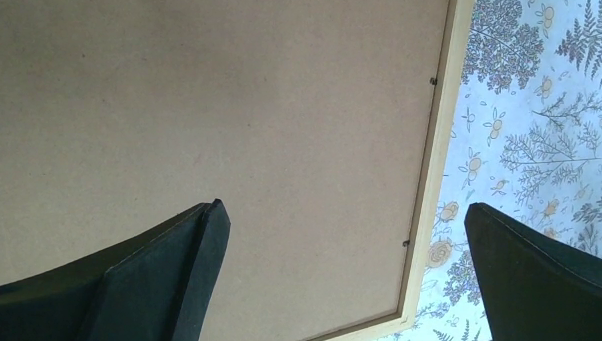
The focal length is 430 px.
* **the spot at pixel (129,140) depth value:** 22.6 centimetres
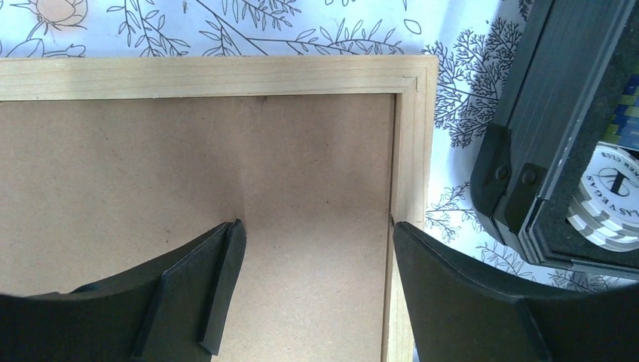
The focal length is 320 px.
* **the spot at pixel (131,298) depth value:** 6.5 centimetres
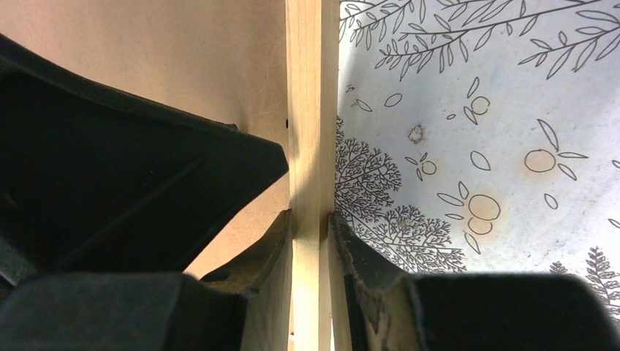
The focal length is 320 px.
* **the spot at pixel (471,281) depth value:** 3.3 centimetres
